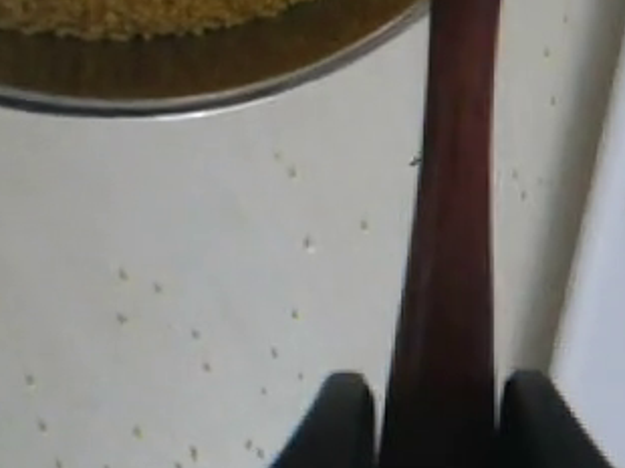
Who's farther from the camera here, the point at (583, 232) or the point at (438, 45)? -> the point at (583, 232)
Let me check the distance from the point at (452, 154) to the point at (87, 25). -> 8.3 centimetres
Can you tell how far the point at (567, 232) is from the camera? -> 28.6 centimetres
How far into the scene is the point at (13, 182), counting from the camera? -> 22.3 centimetres
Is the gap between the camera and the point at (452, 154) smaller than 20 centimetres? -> yes
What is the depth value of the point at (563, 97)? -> 26.2 centimetres
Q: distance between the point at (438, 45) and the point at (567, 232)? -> 19.1 centimetres
